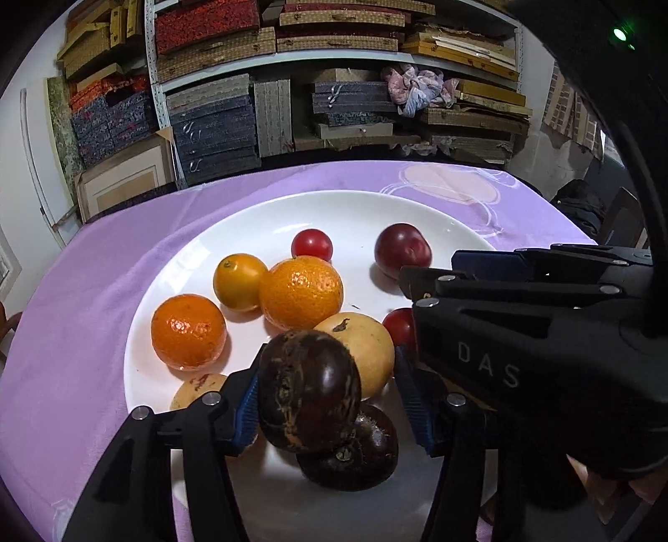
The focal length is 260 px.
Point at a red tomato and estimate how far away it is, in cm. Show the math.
Position in the image: (309, 242)
Edge pixels: (293, 241), (332, 246)
Apparent size = sqrt((332 - 293)^2 + (246 - 241)^2) = 39 px
Physical size: about 2.9 cm
Distance from the camera = focal length * physical size / apparent size = 260 * 2.9 / 39 = 19.3 cm
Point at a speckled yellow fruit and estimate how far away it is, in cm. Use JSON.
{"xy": [367, 339], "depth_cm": 11.0}
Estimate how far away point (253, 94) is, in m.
0.881
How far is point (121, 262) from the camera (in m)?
0.239
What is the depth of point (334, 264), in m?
0.203
